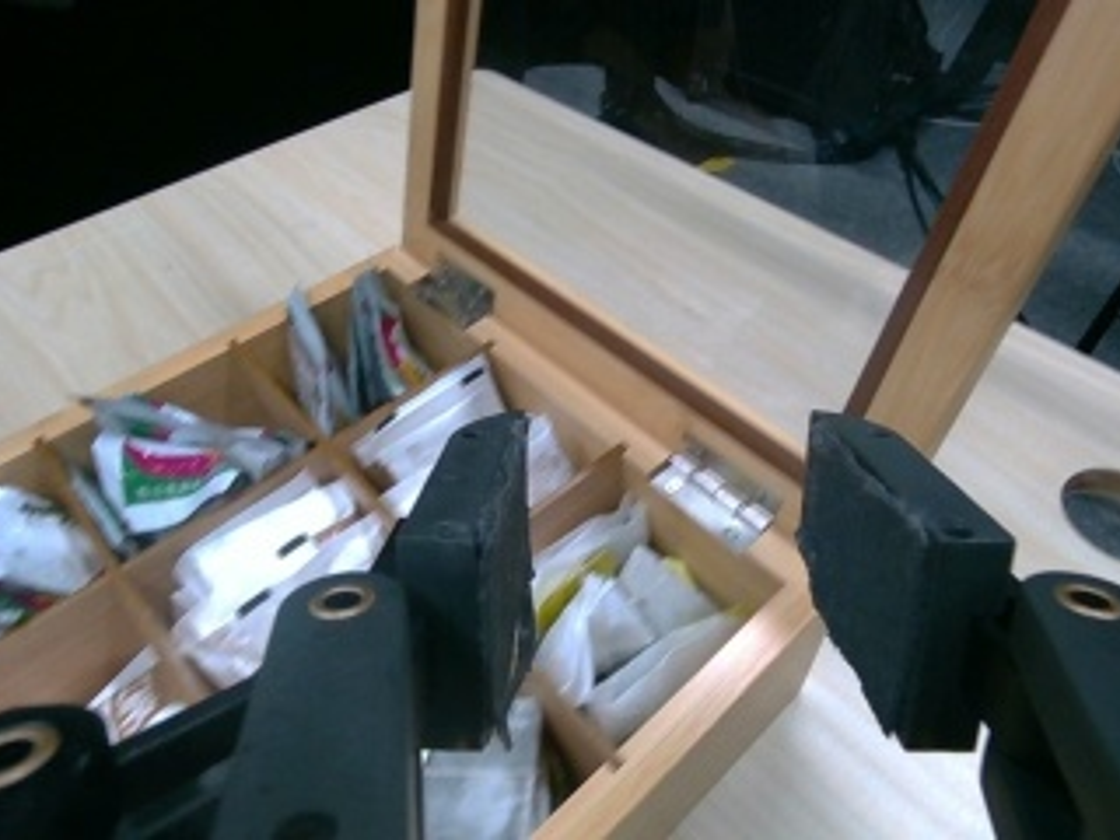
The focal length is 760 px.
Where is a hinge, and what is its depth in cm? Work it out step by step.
Pixel: (729, 502)
Edges: (670, 457), (763, 530)
Size in pixels = sqrt((763 - 670)^2 + (530 - 457)^2) = 118 px
True size: about 3.8 cm
Distance = focal length * true size / size in pixels = 760 * 3.8 / 118 = 24.5 cm
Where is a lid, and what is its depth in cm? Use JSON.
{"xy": [621, 120], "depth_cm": 23.8}
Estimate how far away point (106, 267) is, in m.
0.446
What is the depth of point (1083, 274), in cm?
142.5
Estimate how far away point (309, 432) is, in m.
0.255
